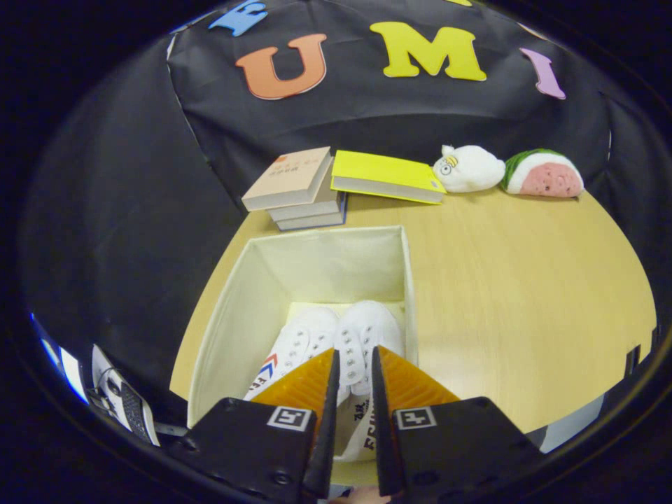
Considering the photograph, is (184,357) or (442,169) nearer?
(184,357)

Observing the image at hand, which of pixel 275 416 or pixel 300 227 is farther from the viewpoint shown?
pixel 300 227

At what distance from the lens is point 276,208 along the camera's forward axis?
47.3cm

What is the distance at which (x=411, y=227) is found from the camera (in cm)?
46.7

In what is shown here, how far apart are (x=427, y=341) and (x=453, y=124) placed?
2.506 feet

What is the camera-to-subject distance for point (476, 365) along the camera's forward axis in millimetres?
226

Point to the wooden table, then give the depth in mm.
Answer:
(519, 302), 268 mm

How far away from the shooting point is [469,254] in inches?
14.68

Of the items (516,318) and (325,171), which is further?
(325,171)

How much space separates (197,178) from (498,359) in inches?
42.69

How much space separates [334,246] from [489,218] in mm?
399

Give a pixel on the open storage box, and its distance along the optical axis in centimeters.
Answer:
(239,315), 24.4 centimeters

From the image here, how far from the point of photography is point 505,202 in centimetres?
45.0

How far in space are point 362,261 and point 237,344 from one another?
0.192m

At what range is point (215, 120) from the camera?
64.0 centimetres

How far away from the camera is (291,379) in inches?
4.11

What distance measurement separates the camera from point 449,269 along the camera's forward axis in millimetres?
364

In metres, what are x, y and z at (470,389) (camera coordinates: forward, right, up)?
(0.203, 0.173, -0.211)

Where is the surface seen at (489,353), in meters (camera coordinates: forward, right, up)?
(0.231, 0.213, -0.165)
